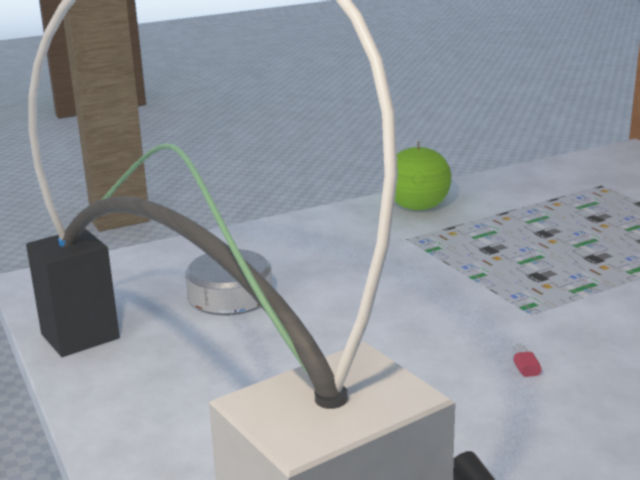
Tell me the distance between the spot at <467, 456> and the can at <220, 287>. I need it in centimetres. A rough figure will do.
Answer: 38
Tell me the distance between the plug at <525, 361> and the spot at <232, 141>. I need it in centimetres. A rough figure will do.
Answer: 265
Tell me the distance between the spot at <387, 104> and the spot at <120, 266>. I need it in centimetres. A rough figure will do.
Answer: 60
Tell me the distance between the spot at <545, 13> and the spot at <532, 349>. I need it in centimetres. A rough figure will do.
Answer: 466
Camera-wise, the spot at <387, 104> or the spot at <120, 266>, which is closer?
Answer: spot at <387, 104>
Tell me how far into the scene the spot at <7, 50> sits, measured from the camera. I need it in centimetres. A rough figure will do.
Answer: 477
